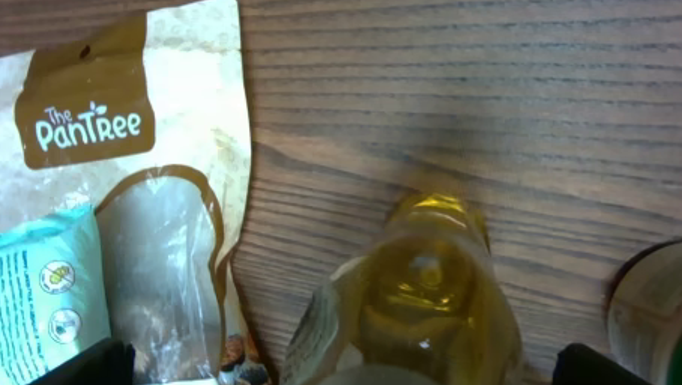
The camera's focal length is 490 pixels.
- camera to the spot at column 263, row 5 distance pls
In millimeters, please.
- The camera is separated from the spot at column 263, row 5 by 218 millimeters.
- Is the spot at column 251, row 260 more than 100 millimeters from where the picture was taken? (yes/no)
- yes
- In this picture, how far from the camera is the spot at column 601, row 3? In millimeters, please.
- From where the picture was taken, the spot at column 601, row 3 is about 186 millimeters away.
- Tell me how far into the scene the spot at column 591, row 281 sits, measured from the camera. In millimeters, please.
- The distance between the lens and the spot at column 591, row 281 is 195 millimeters.
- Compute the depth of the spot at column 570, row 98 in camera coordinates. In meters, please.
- The distance from the camera to the spot at column 570, row 98 is 0.191 meters.
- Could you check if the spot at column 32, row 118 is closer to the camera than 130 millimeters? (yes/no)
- no
